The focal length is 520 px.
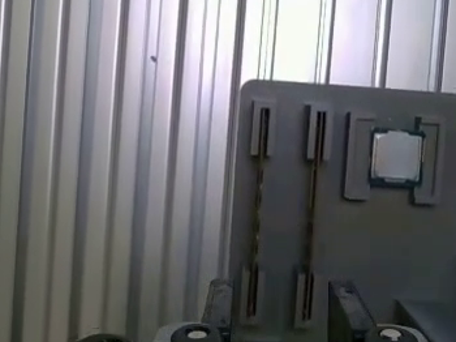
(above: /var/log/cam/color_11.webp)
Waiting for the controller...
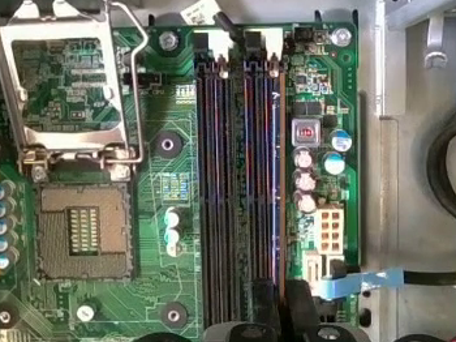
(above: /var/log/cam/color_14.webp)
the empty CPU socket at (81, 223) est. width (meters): 0.040
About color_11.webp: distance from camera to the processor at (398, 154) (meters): 0.338
